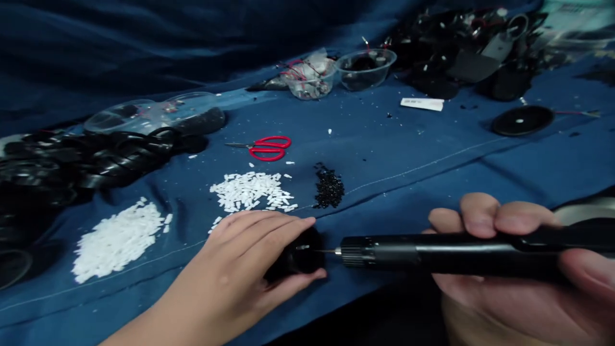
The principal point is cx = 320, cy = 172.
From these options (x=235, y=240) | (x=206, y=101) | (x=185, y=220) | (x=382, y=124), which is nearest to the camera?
(x=235, y=240)

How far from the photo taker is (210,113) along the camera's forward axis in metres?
0.349

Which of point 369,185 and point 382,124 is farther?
point 382,124

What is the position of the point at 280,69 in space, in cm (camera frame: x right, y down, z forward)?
(-9.8, -33.8, 37.4)

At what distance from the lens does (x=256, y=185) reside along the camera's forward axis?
0.796 feet

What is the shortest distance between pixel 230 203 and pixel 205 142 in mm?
206

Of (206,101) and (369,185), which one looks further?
(206,101)

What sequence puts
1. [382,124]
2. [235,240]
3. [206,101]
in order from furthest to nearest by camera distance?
1. [206,101]
2. [382,124]
3. [235,240]

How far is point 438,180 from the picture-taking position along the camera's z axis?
0.738ft

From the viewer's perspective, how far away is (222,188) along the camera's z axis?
0.815 feet

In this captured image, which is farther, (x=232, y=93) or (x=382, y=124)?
(x=232, y=93)

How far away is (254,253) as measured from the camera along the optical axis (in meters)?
0.125

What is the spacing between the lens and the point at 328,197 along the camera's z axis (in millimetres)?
221

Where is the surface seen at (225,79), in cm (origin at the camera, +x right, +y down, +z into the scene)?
(-23.9, -31.0, 38.0)

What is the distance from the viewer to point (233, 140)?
321mm

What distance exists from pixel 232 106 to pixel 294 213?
417 millimetres

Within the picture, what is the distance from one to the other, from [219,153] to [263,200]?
0.171m

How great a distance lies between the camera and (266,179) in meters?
0.249

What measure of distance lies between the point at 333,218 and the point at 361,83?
0.428m

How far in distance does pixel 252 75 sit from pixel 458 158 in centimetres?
53.0

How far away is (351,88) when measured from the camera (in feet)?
1.293

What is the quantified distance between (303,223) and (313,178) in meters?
0.110

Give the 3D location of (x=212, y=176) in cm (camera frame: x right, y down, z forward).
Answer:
(-19.0, 1.3, 26.7)
